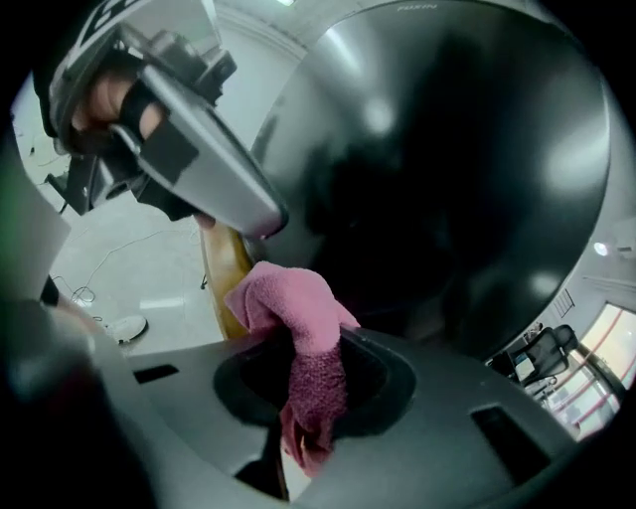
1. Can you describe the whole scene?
A wide fisheye view shows a soft, fuzzy item at the gripper in front of a large, dark, glossy surface. At the upper left, a hand is in a grey and black handheld device. A pale floor with a cable is on the left, and a black chair stands near bright windows on the right.
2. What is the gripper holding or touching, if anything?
A pink cloth
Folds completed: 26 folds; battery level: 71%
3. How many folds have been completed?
26 folds have been completed.
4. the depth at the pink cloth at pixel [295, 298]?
It's roughly 8.4 centimetres from the lens.
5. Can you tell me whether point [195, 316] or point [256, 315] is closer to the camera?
The closer one is point [256, 315].
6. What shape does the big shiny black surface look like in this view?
It looks rounded, with curved edges.
